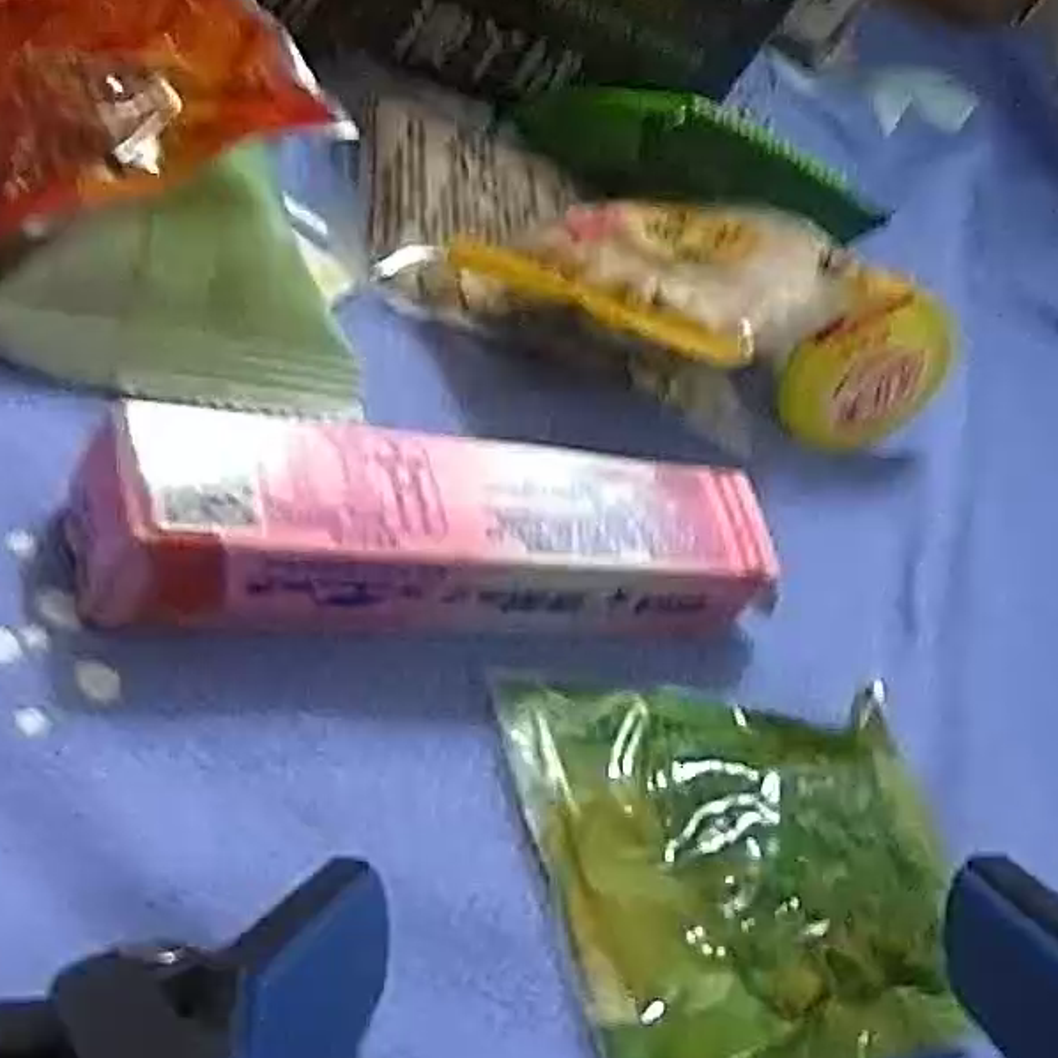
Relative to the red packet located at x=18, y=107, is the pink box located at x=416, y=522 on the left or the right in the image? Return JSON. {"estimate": "right"}
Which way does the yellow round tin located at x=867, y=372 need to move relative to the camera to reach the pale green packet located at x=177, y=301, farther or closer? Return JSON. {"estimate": "closer"}
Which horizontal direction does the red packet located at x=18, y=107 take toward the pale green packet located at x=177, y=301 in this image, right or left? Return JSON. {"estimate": "right"}
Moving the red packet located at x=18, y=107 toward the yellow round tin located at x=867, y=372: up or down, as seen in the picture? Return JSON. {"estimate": "down"}
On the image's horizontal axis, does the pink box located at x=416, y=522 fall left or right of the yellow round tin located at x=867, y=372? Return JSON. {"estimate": "left"}
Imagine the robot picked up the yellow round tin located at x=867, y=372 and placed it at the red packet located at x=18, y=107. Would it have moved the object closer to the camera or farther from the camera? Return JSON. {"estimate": "closer"}
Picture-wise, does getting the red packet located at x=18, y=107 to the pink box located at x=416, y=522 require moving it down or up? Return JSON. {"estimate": "down"}
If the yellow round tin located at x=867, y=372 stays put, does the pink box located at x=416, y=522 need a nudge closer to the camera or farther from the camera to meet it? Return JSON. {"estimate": "farther"}
